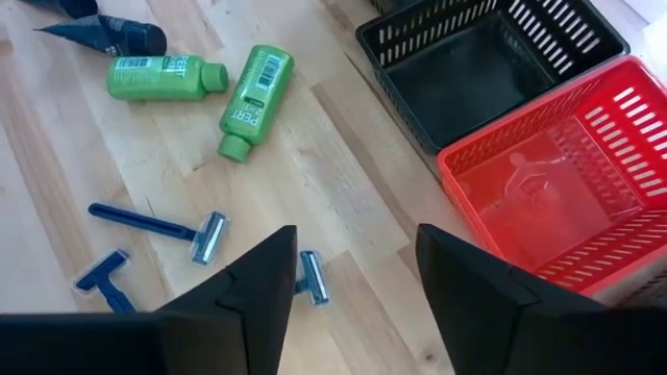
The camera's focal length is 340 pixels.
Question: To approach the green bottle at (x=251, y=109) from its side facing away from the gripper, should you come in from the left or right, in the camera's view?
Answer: left

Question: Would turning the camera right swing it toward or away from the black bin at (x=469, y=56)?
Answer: toward

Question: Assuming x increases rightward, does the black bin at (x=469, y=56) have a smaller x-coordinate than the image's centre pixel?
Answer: no

